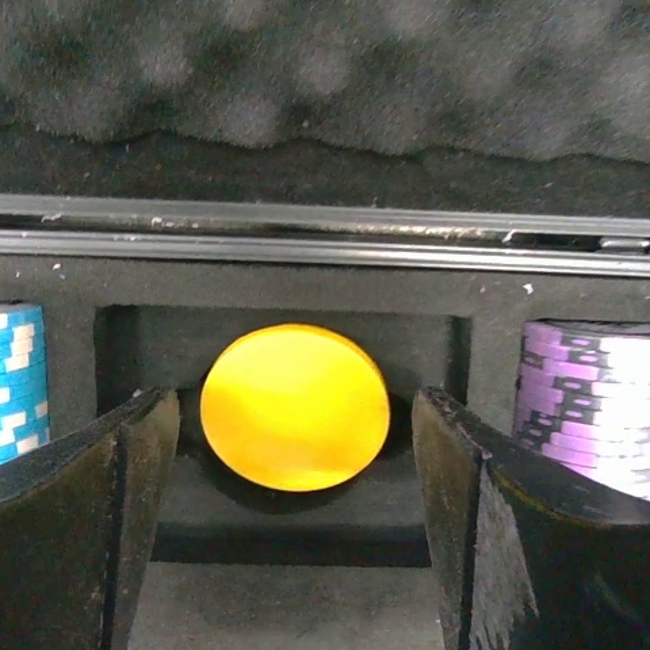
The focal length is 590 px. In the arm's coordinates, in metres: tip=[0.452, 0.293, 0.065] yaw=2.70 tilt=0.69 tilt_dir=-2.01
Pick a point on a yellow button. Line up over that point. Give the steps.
Yellow button: pixel (294, 398)
Spot straight below the gripper: (291, 400)
Error right in the picture: about 0.000 m
Error up in the picture: about 0.001 m
Picture right, in the arm's axes = (cos(yaw), sin(yaw)) = (cos(2.70), sin(2.70)) = (-0.904, 0.427)
Picture up, in the arm's axes = (-sin(yaw), cos(yaw)) = (-0.427, -0.904)
Move = error right * picture right + error up * picture up = 0.000 * (-0.904, 0.427) + 0.001 * (-0.427, -0.904) = (0.000, -0.001) m
Goal = tip + move = (0.452, 0.293) + (0.000, -0.001) = (0.452, 0.292) m
Distance to move = sqrt(0.000^2 + (-0.001)^2) = 0.001 m
Lined up already (within 0.02 m)? 0.001 < 0.02, so yes
